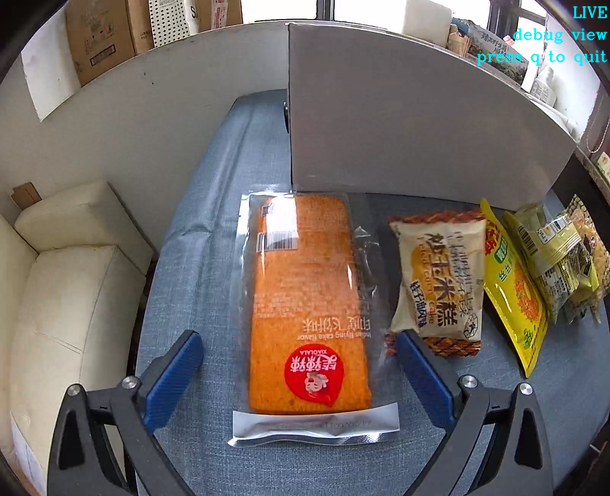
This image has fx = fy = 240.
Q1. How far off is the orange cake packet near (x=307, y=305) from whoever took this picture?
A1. ~10.9 cm

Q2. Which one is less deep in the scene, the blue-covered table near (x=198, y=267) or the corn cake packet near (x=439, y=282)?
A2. The corn cake packet

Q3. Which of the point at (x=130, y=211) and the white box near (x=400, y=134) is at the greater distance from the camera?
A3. The point at (x=130, y=211)

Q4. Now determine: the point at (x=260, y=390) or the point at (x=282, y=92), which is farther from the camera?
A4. The point at (x=282, y=92)

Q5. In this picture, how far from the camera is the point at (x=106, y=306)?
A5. ~43.1 cm

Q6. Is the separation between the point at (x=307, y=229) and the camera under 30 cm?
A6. Yes

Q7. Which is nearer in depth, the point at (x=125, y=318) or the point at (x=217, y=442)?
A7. The point at (x=217, y=442)

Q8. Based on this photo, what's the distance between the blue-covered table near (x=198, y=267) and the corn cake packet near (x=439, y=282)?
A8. ~13.8 cm

